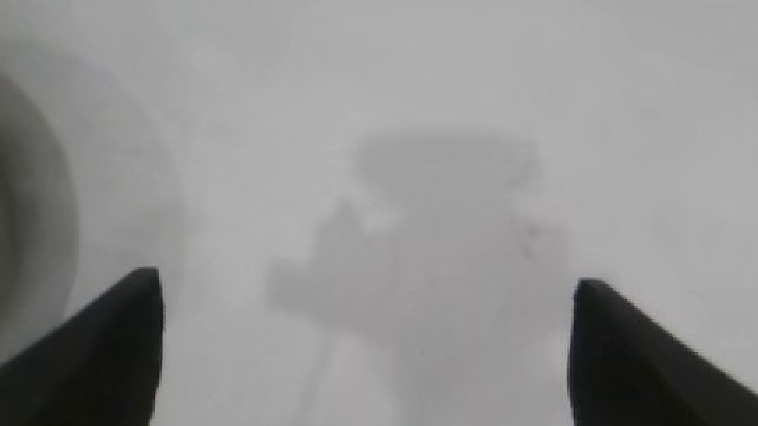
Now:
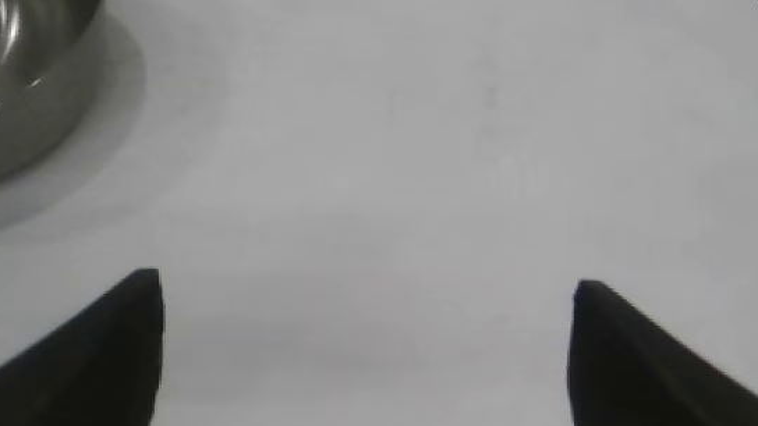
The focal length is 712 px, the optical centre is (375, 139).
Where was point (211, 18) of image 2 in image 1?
[215, 156]
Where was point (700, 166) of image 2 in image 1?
hidden
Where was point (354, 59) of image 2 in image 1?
[363, 217]
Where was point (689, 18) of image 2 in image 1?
[729, 158]
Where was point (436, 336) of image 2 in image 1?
out of view
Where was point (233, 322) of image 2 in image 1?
out of view
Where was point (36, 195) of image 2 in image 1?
hidden
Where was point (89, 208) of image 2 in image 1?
hidden
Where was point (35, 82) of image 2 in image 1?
hidden
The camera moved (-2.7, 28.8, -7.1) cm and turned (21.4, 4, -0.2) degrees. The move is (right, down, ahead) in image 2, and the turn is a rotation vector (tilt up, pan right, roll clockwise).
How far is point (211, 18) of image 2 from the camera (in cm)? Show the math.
Match in image 1: (215, 156)
Lens distortion: small
With the camera's turn undone = (215, 156) rotated by (-21.4, -4, 0.2) degrees = (145, 440)
Disparity in y = 440 − 18 = 422 px
Pixels from centre = 440 − 139 = 301 px
Depth = (focal length × move down − pixels from centre × move ahead) / disparity = (712 × 28.8 − 301 × (-7.1)) / 422 = (20505.6 − (-2137.1)) / 422 = 22642.7 / 422 = 53.7 cm
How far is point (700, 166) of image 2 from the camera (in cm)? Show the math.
Match in image 1: hidden, so can't triangulate
Estimated depth ≈ 44.7 cm
